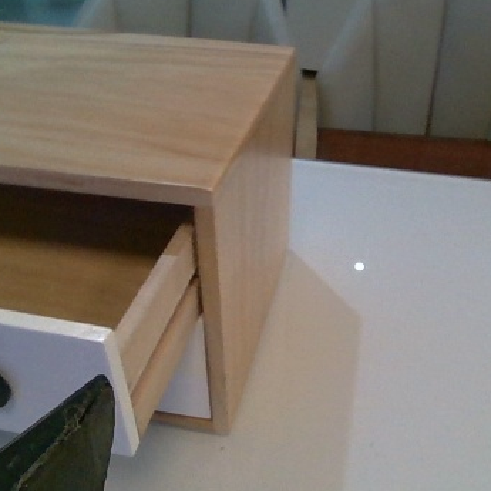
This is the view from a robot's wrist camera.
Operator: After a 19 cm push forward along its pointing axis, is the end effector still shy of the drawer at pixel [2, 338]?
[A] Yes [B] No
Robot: [B]
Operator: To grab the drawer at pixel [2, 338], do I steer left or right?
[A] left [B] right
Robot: [A]
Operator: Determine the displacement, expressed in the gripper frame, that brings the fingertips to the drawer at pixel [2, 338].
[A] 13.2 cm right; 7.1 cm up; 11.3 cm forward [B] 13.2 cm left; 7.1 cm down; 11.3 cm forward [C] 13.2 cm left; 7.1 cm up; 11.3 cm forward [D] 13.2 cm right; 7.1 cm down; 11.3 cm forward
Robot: [B]
